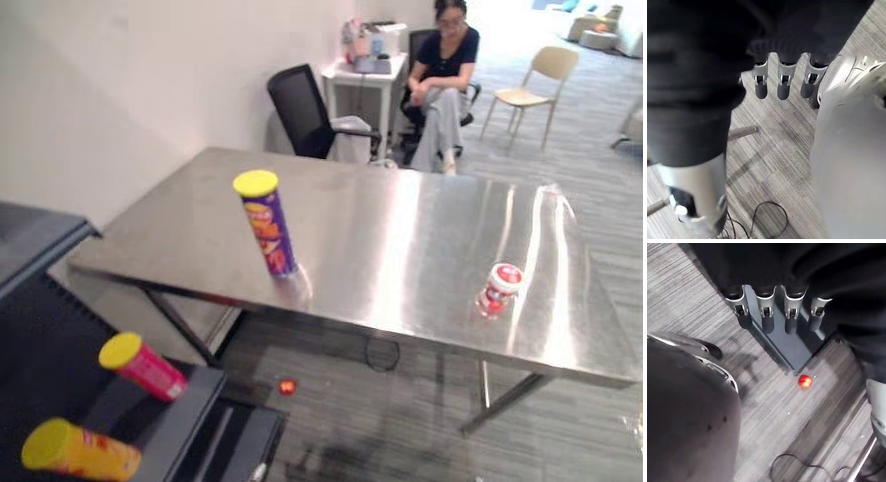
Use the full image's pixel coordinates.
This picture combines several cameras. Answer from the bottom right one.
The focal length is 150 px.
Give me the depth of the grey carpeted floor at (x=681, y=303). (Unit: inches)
Around 20.9 in.
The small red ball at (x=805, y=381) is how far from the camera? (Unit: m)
The small red ball at (x=805, y=381) sits about 0.637 m away.
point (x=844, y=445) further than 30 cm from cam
yes
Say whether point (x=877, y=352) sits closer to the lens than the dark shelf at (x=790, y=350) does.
yes
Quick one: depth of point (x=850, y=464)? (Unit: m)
Maybe 0.784 m.
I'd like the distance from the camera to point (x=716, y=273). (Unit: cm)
It's about 8.3 cm away.
